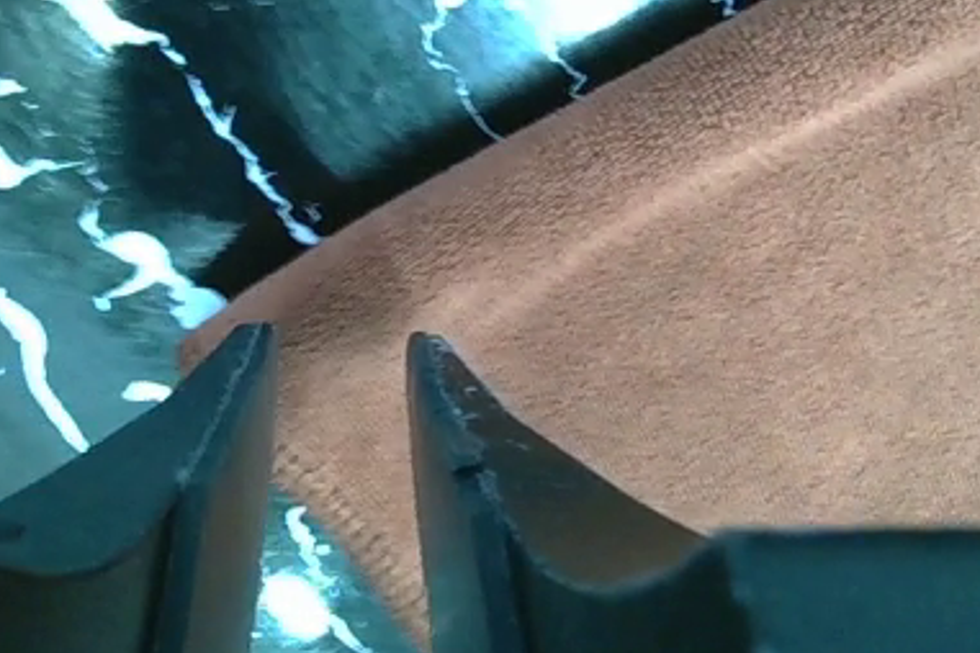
1. How far in the gripper's pointing direction does the brown towel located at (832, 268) lie beyond the fingertips?
It's 3.0 cm.
